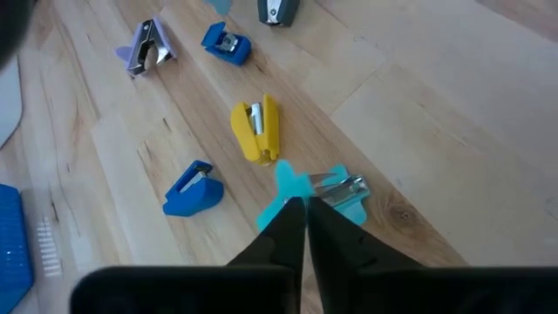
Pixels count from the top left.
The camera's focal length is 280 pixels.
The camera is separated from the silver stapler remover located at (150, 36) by 9.4in.
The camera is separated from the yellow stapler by 6.5in.
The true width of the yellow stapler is 1.0in.
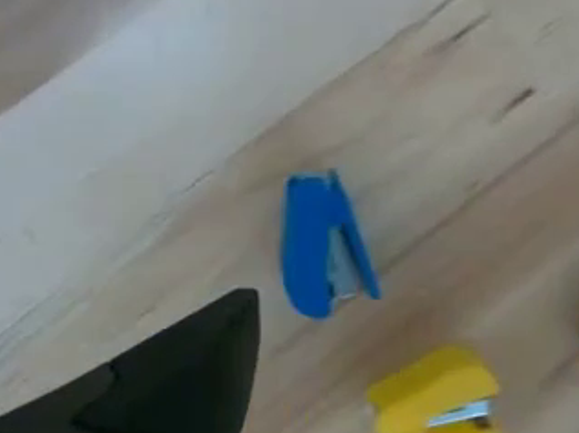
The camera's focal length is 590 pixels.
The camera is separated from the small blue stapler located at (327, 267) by 6.3in.
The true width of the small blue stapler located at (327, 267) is 0.9in.
